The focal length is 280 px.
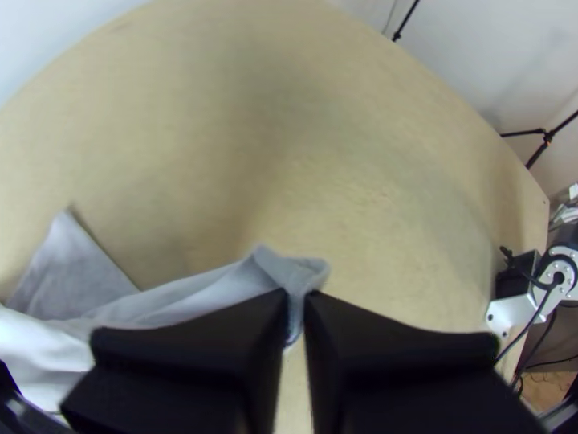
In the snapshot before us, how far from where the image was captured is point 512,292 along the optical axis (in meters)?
0.227

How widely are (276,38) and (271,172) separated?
0.215 m

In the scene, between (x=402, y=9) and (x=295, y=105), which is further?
(x=402, y=9)

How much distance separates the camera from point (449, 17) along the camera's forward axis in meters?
0.905

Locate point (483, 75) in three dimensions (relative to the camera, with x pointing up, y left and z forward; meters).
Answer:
(0.781, -1.053, 1.084)

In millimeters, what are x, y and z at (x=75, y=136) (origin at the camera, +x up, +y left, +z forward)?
(86, 227, 221)

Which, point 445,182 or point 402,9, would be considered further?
point 402,9

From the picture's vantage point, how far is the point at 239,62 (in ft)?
0.961

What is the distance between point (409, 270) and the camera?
0.245 meters

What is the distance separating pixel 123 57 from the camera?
0.266 m

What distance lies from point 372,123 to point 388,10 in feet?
3.893

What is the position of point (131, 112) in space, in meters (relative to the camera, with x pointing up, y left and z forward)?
(0.109, 0.166, 0.243)

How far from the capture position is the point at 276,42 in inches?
12.59

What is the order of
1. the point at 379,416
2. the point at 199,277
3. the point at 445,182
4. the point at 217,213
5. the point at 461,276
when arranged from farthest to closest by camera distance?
the point at 445,182 → the point at 461,276 → the point at 217,213 → the point at 199,277 → the point at 379,416

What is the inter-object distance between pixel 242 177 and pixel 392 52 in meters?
0.340

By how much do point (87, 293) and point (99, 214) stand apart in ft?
0.228

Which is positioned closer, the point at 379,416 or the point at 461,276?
the point at 379,416

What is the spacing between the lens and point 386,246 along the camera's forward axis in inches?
9.79

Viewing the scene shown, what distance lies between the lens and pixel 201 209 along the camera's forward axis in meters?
0.225

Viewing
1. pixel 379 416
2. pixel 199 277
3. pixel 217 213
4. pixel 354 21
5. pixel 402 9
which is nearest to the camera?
pixel 379 416

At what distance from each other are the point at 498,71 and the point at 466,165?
1.326 metres

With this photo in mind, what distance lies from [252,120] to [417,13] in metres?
1.294

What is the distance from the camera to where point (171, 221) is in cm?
21.6
